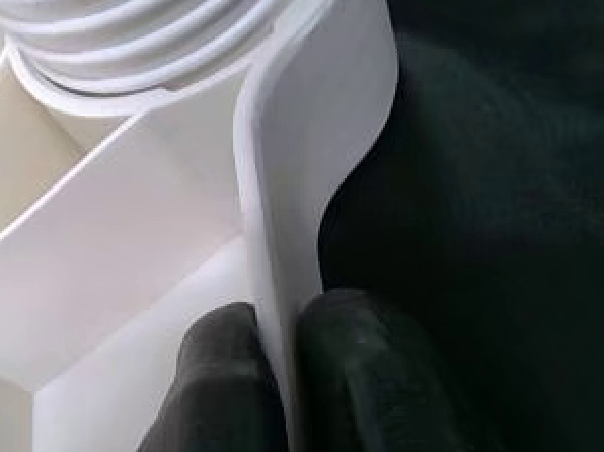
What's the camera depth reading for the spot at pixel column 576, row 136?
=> 13.6 cm
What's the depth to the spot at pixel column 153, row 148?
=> 12.4 cm
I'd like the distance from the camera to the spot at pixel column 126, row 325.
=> 15.3 cm
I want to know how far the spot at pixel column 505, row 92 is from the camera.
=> 14.4 cm
